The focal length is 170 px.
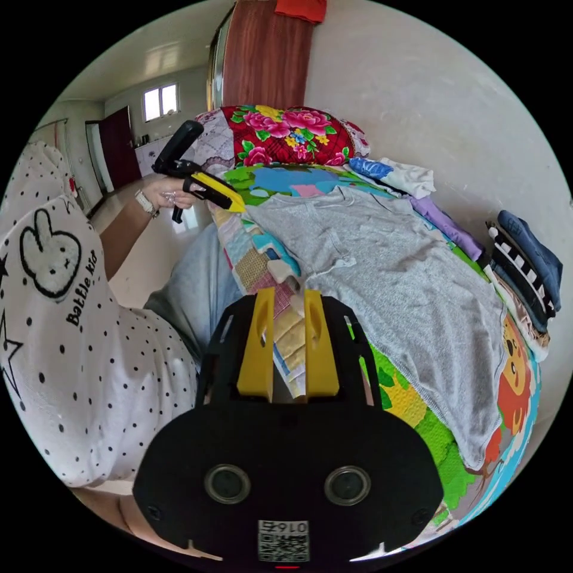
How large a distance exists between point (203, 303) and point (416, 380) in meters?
0.534

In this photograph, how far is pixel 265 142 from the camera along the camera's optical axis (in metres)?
0.634

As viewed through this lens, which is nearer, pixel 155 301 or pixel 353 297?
pixel 353 297

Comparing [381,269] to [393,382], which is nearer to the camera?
[393,382]

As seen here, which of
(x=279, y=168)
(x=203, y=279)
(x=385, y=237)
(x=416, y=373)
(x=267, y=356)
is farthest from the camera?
(x=279, y=168)

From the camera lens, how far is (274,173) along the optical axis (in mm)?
630

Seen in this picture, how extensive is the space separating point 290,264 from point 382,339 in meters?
0.190

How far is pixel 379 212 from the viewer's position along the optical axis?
471 millimetres

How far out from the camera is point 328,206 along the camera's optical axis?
44.6 cm

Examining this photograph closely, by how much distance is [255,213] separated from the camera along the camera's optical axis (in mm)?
396

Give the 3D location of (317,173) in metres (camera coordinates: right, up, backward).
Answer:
(0.146, 0.581, -0.699)

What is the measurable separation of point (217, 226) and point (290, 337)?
0.412m

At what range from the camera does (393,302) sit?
0.250 meters

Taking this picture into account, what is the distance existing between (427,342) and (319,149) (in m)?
1.055

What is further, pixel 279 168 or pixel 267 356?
pixel 279 168

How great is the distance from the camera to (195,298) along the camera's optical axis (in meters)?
0.464

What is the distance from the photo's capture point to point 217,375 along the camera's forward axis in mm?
63

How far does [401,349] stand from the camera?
0.200m

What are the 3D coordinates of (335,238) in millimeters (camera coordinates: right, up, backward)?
(103, 118, -350)

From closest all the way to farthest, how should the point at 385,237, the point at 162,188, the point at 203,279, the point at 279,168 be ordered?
the point at 162,188, the point at 385,237, the point at 203,279, the point at 279,168

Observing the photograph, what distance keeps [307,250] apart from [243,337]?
267 millimetres

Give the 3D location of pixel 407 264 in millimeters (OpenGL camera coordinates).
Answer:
(265, 61, -314)

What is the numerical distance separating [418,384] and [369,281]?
0.606 ft
